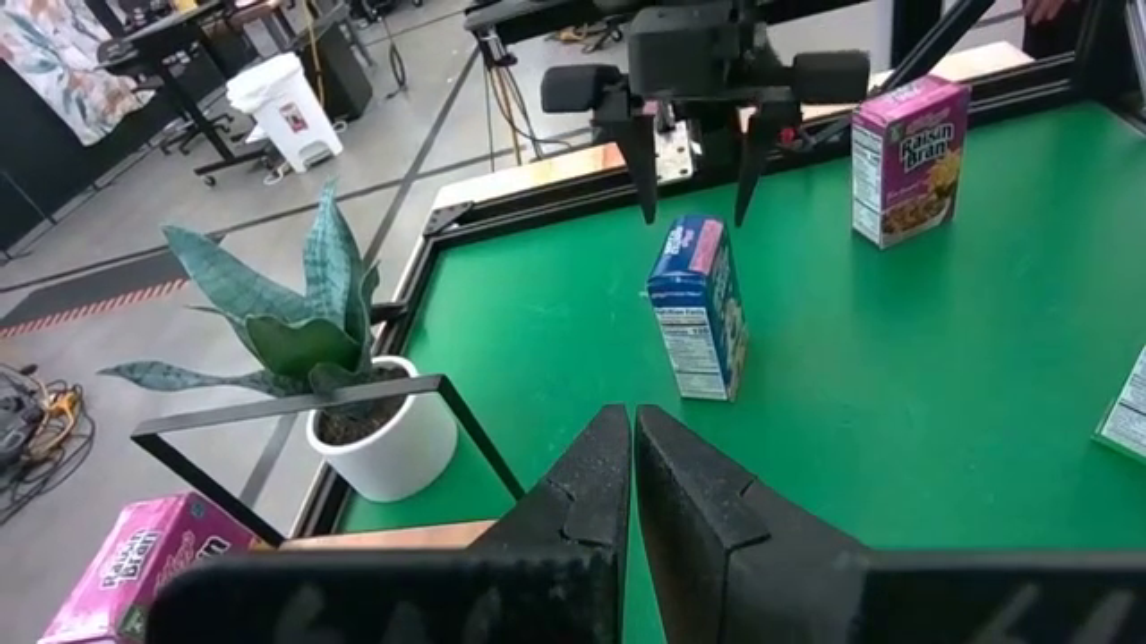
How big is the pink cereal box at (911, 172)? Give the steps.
Physical span ≈ 12.7 cm
Endpoints: (911, 83), (911, 237)
Span in pixels = 237 − 83 = 154 px
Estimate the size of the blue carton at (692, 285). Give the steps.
Physical span ≈ 13.4 cm
Endpoints: (680, 219), (713, 397)
Span in pixels = √((713 − 680)² + (397 − 219)²) = 181 px
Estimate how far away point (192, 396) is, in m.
2.21
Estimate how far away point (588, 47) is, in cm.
357.4
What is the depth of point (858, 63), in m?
0.30
